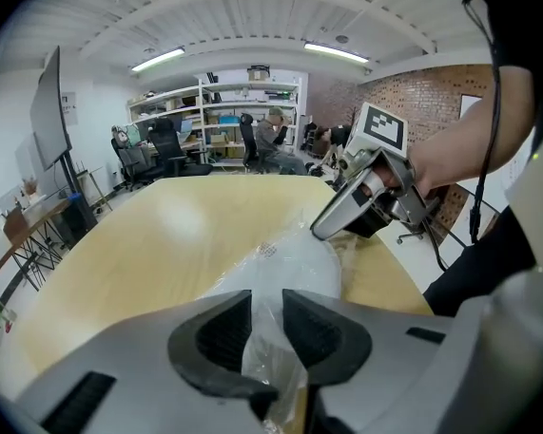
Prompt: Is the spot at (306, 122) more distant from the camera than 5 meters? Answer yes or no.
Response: Yes

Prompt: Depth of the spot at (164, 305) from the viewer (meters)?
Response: 0.11 meters

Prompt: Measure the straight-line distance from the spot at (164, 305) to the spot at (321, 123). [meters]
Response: 7.01 meters

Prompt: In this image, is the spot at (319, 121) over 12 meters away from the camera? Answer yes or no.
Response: No

